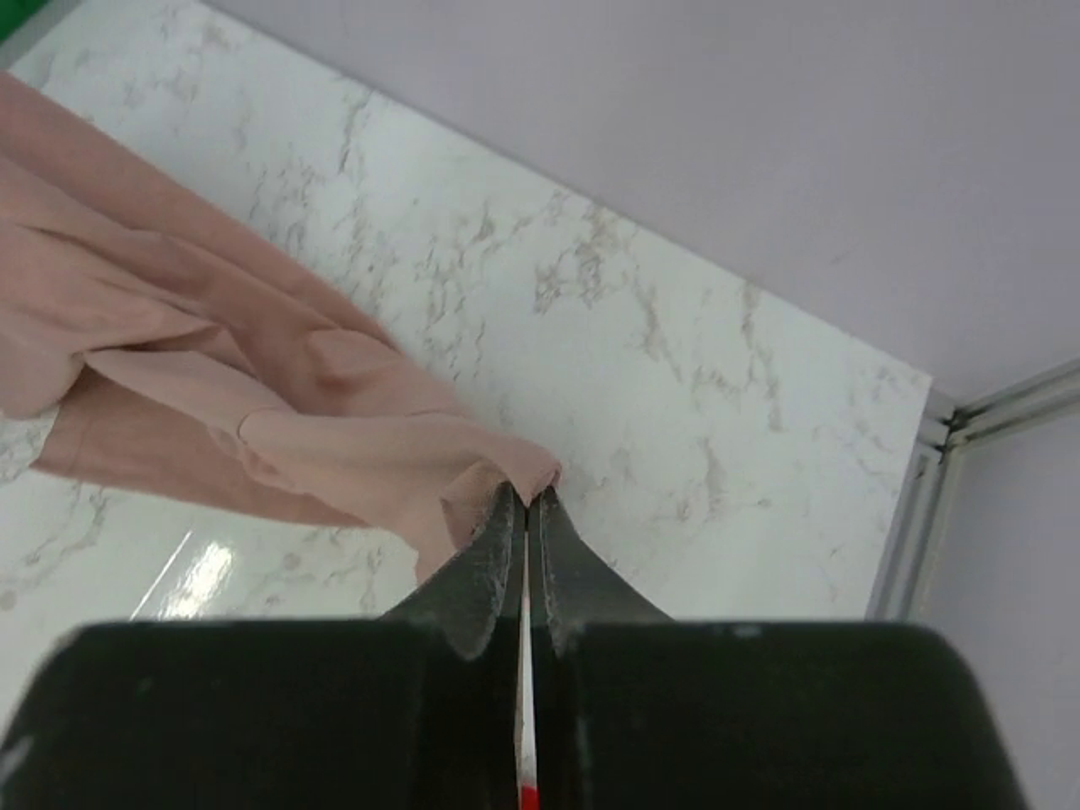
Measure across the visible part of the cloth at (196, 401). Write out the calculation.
Actual span ~ 21.1 cm
Edges: (138, 490), (290, 259)
Span in the image = sqrt((290 - 138)**2 + (490 - 259)**2) = 277 px
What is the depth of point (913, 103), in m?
0.423
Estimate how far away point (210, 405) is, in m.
0.390
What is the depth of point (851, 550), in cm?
56.8
